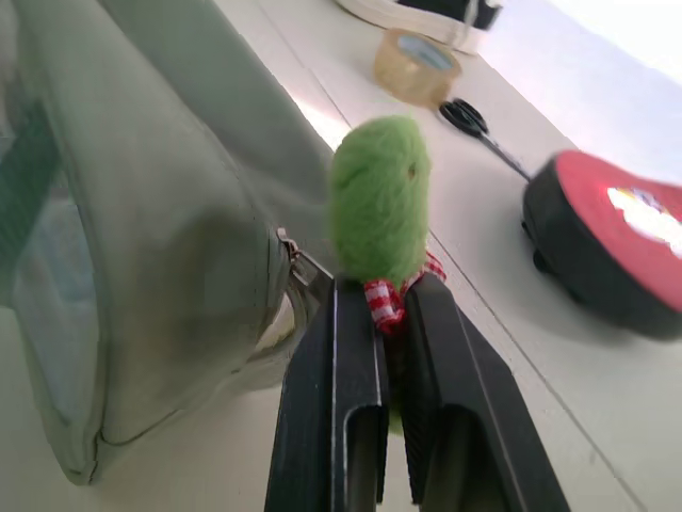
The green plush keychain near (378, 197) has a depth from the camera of 2.8 inches.
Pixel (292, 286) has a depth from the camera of 4.2 inches.
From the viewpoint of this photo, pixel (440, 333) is 2.6 inches away.
